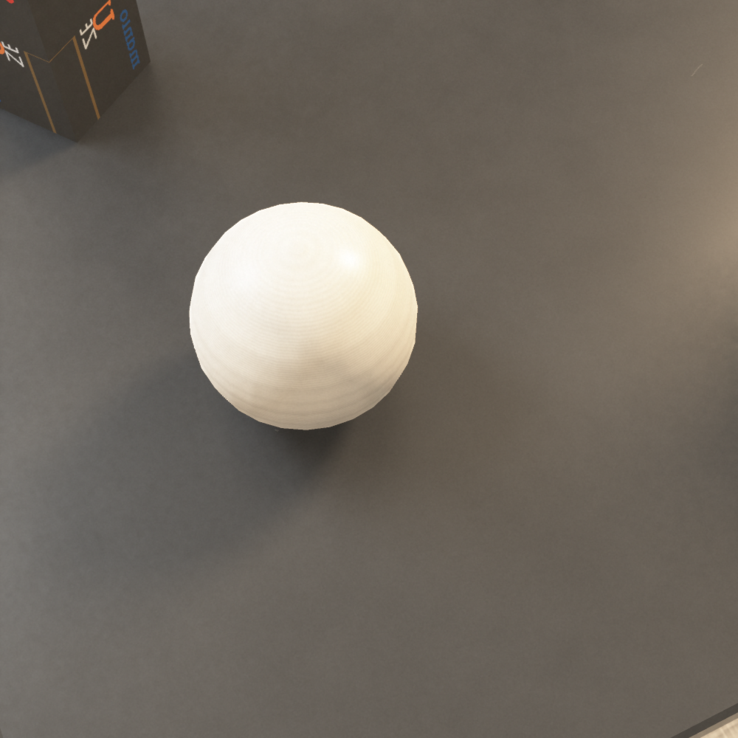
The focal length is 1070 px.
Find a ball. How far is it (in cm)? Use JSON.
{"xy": [303, 316], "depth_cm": 28.1}
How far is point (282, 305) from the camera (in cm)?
28.1
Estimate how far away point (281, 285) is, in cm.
28.2
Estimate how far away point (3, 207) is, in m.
0.377
